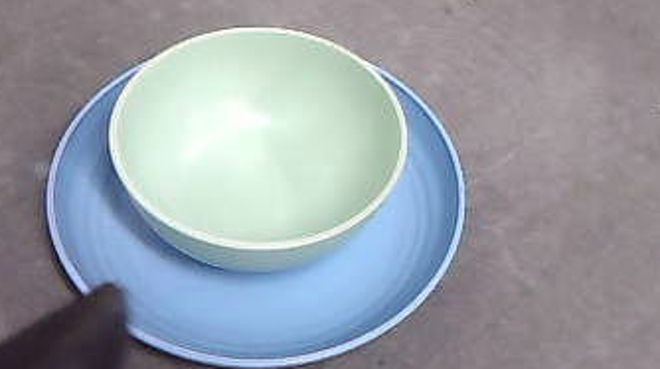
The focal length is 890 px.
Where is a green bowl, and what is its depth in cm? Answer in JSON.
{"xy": [255, 137], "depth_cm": 48.3}
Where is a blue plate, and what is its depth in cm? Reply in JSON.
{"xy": [198, 312], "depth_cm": 41.4}
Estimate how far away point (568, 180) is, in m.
0.513
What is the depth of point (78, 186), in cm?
44.0
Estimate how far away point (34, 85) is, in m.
0.489
